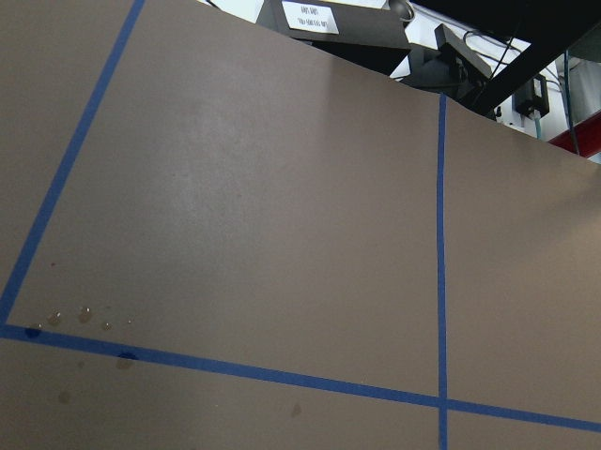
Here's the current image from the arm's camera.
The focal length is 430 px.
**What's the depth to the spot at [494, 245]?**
The photo places the spot at [494, 245] at a depth of 21 inches.

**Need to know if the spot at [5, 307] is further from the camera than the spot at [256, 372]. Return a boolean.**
false

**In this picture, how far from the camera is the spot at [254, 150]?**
The spot at [254, 150] appears at a camera distance of 18 inches.

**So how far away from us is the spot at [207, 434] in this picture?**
From the lens, the spot at [207, 434] is about 14 inches away.

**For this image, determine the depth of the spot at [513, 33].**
The spot at [513, 33] is at a depth of 26 inches.

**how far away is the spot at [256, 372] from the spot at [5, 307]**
The direct distance between the spot at [5, 307] and the spot at [256, 372] works out to 8 inches.

